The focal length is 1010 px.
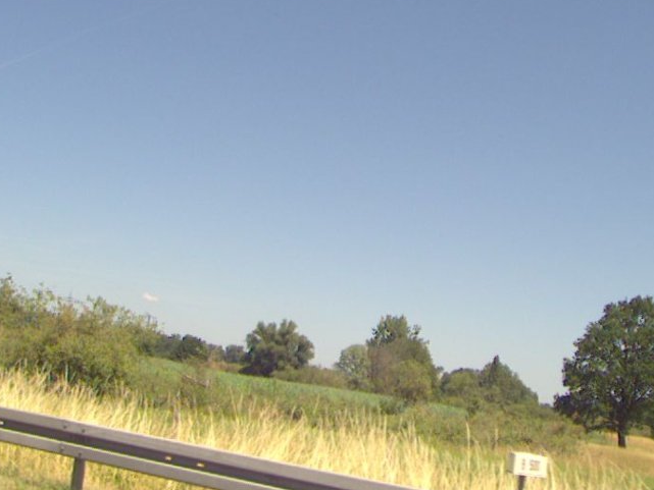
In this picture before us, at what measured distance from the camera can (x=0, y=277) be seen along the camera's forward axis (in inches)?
2440

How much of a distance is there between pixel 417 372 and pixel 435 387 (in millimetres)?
2019

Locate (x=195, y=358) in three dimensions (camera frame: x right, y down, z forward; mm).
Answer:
(-8213, 6895, 62698)

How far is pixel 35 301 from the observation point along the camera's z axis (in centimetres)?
4241

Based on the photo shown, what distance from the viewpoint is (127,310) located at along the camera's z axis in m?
46.4

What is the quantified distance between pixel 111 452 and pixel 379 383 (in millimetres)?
65349

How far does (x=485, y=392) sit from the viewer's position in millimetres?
77736

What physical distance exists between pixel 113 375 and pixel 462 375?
39.0m

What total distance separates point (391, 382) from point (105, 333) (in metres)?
35.2

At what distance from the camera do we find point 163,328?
46002 millimetres

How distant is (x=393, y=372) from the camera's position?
2868 inches

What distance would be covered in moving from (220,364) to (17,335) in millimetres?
21307

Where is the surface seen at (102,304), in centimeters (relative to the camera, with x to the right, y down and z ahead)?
(-923, 238, 4141)

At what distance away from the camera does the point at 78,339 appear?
39882mm

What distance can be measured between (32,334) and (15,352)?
1011mm

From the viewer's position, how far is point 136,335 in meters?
45.9

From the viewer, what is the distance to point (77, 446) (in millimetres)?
8447

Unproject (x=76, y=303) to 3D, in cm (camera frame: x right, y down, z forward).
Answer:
(-1087, 248, 4356)
